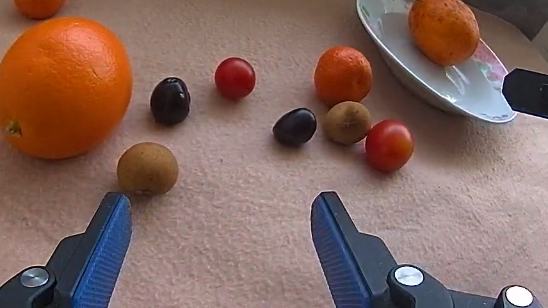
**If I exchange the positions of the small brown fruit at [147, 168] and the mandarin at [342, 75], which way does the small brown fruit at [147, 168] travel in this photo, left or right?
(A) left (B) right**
B

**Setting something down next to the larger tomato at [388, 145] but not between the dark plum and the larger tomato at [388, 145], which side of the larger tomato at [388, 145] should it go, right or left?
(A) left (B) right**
B

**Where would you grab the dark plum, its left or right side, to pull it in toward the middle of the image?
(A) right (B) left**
A

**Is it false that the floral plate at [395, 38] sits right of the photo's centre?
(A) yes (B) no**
B

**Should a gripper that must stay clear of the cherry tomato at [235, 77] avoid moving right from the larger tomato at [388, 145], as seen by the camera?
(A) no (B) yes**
A

